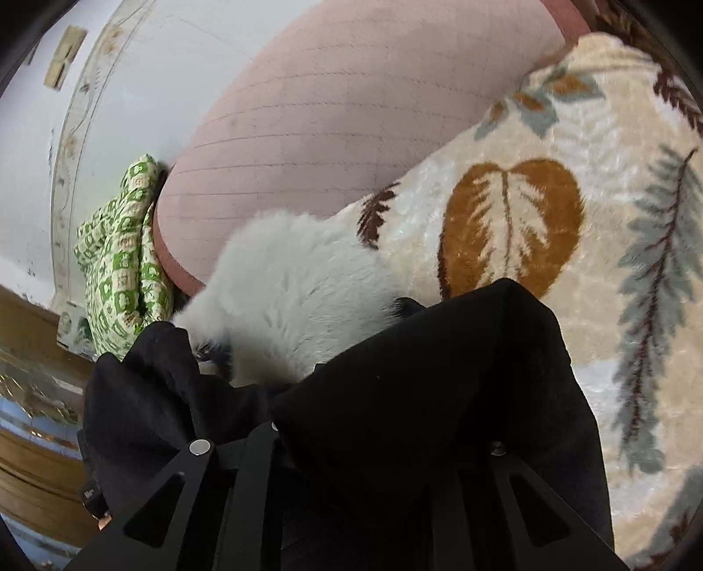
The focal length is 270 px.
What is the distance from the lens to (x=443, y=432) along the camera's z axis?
0.066 metres

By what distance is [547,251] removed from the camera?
13.0 centimetres

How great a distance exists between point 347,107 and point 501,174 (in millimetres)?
157

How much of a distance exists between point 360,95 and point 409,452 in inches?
10.91

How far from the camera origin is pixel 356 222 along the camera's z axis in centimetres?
26.9

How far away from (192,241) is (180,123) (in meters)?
0.319

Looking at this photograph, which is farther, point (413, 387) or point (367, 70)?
point (367, 70)

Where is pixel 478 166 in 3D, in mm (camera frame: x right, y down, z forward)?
(109, -114, 186)

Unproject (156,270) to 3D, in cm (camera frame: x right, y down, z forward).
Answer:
(-33.4, -5.7, 38.6)

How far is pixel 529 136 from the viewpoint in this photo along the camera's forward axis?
157 millimetres

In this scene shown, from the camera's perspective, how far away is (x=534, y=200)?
142 mm

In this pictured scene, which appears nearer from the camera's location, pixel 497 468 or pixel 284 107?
pixel 497 468

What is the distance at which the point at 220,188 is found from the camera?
0.926 ft

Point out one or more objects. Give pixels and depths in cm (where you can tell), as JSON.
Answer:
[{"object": "white wall", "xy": [131, 88]}, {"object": "blanket", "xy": [527, 219], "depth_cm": 14.4}]

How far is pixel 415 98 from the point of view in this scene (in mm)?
201

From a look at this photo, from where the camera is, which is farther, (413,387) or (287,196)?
(287,196)

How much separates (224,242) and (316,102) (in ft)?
0.682

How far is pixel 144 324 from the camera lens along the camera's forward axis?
344mm
